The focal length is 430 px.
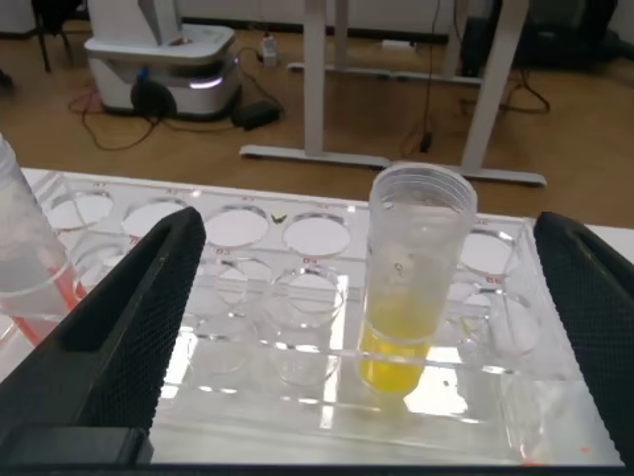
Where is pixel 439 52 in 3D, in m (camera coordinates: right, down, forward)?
(0.792, -1.201, 2.742)

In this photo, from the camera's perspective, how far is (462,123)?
1.96m

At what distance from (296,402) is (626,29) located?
341.5 cm

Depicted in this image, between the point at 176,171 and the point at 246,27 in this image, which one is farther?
the point at 246,27

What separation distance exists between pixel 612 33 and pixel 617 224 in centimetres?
174.6

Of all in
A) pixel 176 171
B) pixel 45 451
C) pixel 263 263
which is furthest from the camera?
pixel 176 171

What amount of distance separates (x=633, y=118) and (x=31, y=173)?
2527 millimetres

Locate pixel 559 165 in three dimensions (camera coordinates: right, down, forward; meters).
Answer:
(0.995, -0.296, 1.709)

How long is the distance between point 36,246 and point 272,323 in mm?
96

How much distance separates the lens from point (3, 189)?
0.14 metres

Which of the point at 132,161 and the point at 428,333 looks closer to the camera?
the point at 428,333

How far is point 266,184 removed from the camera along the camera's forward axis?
1.57m

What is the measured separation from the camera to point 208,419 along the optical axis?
0.656 ft

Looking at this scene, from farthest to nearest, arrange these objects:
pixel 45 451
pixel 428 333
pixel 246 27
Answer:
pixel 246 27, pixel 428 333, pixel 45 451

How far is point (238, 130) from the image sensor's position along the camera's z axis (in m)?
1.88

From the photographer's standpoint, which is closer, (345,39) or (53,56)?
(345,39)

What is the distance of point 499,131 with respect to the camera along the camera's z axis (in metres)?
1.92

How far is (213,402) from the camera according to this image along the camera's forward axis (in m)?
0.21

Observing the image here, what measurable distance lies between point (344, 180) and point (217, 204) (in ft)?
4.64

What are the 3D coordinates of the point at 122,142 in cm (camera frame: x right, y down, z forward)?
(-79.7, -39.3, 179.3)

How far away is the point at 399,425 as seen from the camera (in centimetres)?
19.6

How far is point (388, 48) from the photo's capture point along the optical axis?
9.034ft

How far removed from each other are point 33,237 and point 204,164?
157.0 centimetres
